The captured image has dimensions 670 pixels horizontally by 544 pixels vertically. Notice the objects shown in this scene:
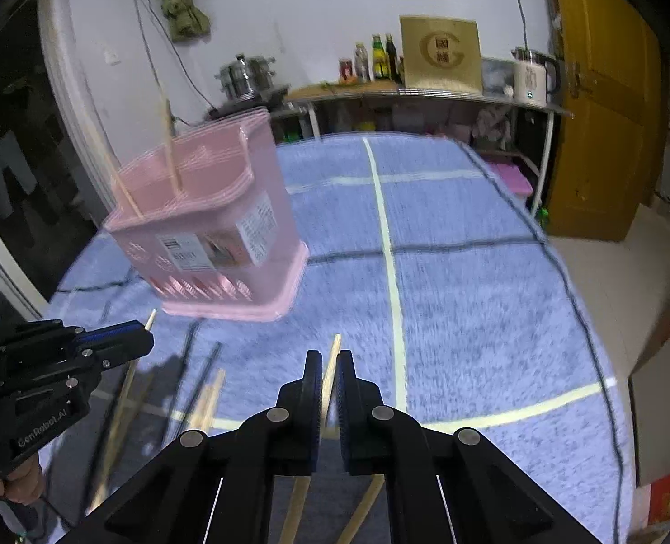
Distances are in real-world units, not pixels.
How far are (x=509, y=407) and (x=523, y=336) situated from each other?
54mm

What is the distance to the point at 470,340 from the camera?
17.1cm

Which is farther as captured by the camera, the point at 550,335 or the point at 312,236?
the point at 312,236

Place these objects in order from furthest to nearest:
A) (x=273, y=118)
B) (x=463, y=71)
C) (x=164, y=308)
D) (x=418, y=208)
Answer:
(x=273, y=118), (x=463, y=71), (x=418, y=208), (x=164, y=308)

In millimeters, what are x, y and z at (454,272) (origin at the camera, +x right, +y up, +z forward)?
(99, 0, 216)

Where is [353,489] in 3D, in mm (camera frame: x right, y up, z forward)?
(11, -120, 119)

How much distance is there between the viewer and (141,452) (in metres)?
0.139

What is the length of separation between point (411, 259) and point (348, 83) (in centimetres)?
107.1

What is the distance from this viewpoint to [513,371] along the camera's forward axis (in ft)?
0.484

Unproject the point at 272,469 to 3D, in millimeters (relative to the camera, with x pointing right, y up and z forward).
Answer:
(-17, -53, 60)

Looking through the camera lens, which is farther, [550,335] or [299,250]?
[299,250]

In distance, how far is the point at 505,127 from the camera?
1.070 metres

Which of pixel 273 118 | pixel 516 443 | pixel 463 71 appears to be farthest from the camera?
pixel 273 118

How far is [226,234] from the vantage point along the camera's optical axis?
0.162 m

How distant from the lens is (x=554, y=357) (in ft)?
0.472

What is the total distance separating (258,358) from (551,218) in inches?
59.90

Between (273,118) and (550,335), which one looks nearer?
(550,335)

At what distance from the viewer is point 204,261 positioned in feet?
0.602

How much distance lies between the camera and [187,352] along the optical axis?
0.203m

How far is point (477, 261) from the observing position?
0.722 feet

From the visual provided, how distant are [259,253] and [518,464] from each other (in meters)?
0.217

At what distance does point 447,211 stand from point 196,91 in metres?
1.621

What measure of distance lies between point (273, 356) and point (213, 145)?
0.607 feet
